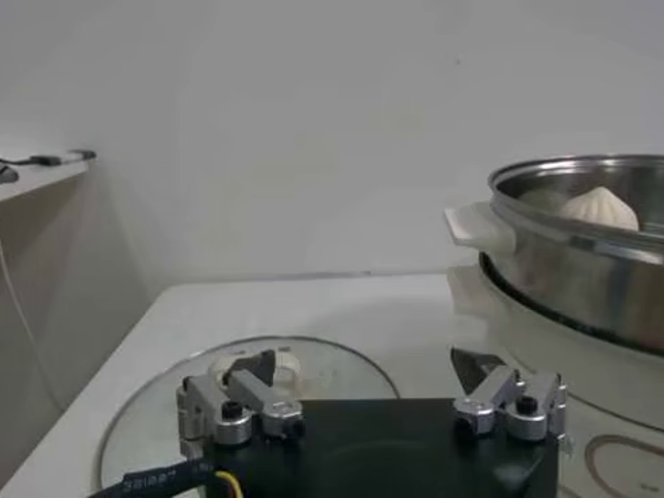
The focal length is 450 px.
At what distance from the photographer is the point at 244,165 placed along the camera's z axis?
68.4cm

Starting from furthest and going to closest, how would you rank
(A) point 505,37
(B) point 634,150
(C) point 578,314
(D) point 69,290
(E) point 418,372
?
(D) point 69,290
(B) point 634,150
(A) point 505,37
(E) point 418,372
(C) point 578,314

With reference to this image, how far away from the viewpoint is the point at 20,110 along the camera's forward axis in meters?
0.664

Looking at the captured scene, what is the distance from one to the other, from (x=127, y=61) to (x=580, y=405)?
0.684 m

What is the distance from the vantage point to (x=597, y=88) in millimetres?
629

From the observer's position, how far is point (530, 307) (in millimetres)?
310

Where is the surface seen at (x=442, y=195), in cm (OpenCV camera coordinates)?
(17.4, -8.3, 69.2)

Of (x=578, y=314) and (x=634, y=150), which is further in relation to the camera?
(x=634, y=150)

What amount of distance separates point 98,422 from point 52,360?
0.474 meters

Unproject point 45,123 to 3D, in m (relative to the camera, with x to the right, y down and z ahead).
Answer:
(-0.428, -0.186, 0.669)

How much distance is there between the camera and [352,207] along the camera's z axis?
2.305ft

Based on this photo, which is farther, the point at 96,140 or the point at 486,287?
the point at 96,140

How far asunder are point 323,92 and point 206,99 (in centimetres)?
17.2

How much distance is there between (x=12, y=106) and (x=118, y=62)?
0.579 feet

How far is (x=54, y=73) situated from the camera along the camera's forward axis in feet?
2.115

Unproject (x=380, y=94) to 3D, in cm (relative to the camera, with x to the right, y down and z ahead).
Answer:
(7.1, -22.3, 64.2)

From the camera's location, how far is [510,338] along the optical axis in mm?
342

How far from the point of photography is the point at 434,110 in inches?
25.50

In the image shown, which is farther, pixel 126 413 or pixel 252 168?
pixel 252 168

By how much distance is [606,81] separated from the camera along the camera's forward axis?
24.65 inches

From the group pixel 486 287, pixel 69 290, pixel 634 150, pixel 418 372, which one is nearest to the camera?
pixel 486 287

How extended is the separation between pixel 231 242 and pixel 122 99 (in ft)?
0.864

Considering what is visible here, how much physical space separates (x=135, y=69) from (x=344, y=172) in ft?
1.092
